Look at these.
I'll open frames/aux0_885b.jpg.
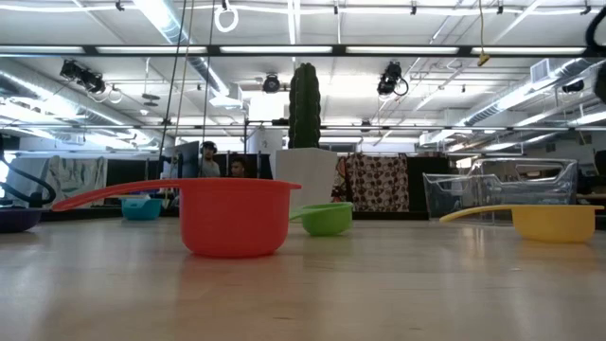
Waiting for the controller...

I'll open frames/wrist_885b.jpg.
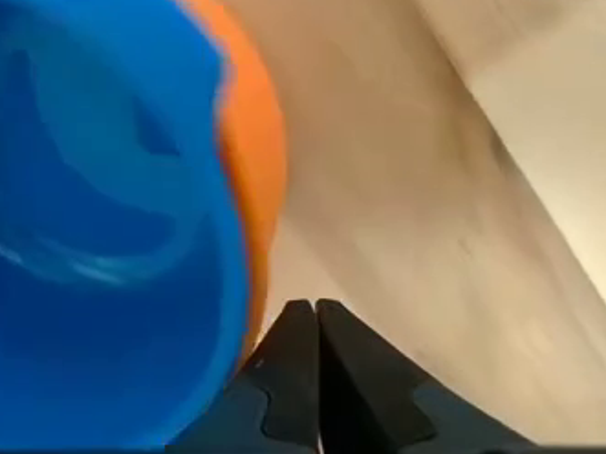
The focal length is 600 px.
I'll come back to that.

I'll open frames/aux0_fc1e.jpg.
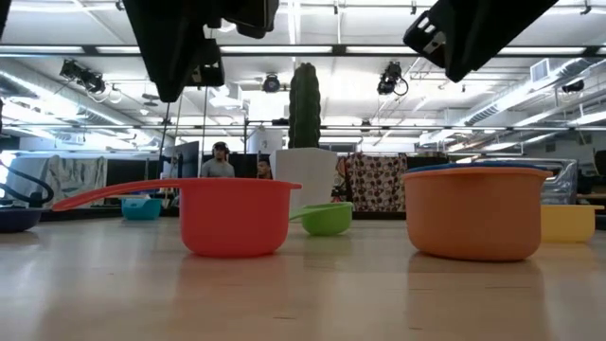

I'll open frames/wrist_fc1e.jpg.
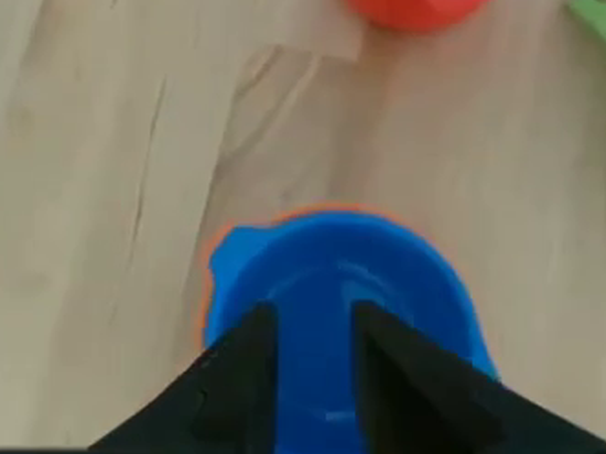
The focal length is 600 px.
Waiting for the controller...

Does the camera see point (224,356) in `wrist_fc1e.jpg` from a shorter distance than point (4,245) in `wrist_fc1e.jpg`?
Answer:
yes
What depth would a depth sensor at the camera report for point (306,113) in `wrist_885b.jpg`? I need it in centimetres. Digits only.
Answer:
12.3
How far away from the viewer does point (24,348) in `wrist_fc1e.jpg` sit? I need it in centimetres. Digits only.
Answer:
22.9
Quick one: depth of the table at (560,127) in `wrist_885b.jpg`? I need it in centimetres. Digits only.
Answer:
11.9
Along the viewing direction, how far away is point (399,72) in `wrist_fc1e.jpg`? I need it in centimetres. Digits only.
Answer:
24.6
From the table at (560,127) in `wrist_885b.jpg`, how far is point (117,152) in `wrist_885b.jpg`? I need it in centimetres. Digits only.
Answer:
9.1
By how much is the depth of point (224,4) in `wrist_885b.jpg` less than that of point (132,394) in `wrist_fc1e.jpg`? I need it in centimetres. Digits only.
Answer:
11.2
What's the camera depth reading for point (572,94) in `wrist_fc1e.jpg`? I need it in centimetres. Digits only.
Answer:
24.6
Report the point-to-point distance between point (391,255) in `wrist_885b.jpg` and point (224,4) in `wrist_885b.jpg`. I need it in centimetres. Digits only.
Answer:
6.4
